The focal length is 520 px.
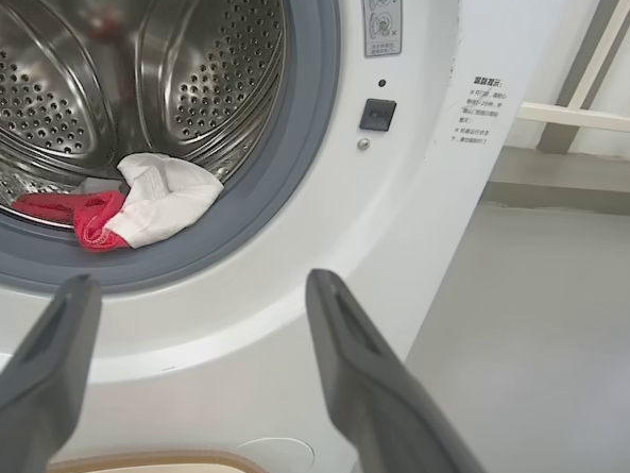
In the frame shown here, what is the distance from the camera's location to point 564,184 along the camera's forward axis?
154.1 centimetres

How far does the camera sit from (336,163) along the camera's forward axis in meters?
0.380

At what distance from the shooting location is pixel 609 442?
828 millimetres

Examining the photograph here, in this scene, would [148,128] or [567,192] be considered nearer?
[148,128]

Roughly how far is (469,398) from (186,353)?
0.544 metres

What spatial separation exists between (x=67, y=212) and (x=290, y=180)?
0.651 ft

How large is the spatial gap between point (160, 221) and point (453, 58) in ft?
0.787

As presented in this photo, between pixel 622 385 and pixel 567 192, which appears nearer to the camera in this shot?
pixel 622 385

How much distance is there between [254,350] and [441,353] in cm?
54.9

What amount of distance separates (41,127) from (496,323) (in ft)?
2.766

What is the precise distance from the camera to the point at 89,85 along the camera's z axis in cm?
62.4

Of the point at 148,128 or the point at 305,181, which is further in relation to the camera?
the point at 148,128

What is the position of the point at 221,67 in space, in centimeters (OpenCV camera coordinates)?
(-11.7, -21.3, 63.6)

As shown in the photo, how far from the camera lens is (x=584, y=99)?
161.5cm

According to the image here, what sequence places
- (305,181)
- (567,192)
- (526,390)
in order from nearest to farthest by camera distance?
1. (305,181)
2. (526,390)
3. (567,192)

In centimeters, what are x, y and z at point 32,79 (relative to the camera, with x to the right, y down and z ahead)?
(-35.3, -19.7, 59.1)

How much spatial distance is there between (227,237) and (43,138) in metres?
0.399

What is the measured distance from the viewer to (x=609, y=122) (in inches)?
64.22

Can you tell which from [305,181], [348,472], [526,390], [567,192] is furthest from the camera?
[567,192]

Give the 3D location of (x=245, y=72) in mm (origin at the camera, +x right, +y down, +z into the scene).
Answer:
(-87, -209, 652)

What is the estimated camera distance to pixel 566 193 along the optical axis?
5.071 ft

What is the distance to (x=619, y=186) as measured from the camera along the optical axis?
1.601 metres

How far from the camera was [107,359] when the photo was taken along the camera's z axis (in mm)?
421
